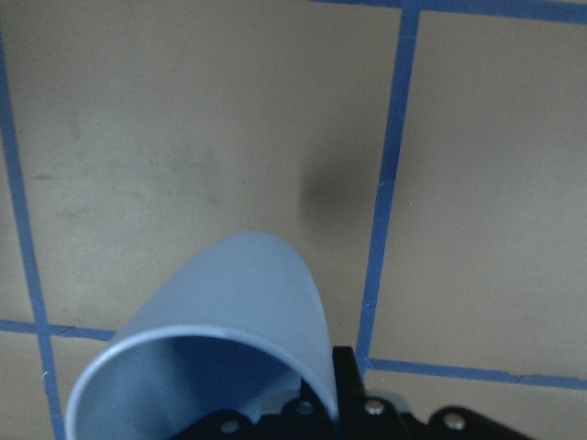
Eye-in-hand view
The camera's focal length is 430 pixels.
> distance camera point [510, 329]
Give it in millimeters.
approx. 291 mm
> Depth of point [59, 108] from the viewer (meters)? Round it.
approx. 0.26 m
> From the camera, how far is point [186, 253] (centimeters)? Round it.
approx. 29 cm
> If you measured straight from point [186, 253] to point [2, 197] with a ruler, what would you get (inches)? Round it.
approx. 5 in
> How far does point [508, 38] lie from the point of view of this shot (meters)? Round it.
approx. 0.23 m
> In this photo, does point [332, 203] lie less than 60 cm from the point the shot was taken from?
yes
